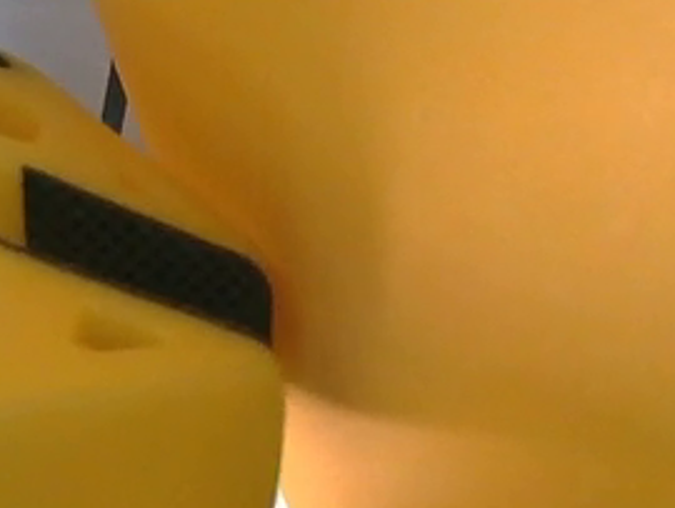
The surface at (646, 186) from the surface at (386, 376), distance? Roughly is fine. 27 millimeters
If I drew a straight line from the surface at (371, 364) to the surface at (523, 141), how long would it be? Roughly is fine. 24 millimeters
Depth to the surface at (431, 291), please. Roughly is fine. 76 millimeters
